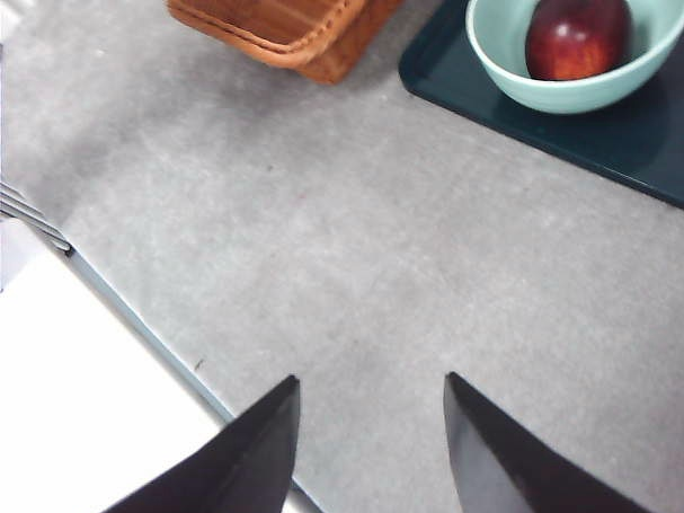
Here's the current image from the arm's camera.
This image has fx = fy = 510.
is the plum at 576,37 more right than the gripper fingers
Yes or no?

yes

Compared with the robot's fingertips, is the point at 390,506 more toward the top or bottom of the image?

bottom

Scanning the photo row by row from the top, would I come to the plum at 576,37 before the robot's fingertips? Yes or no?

yes

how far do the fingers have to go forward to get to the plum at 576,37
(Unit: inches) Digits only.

8.0

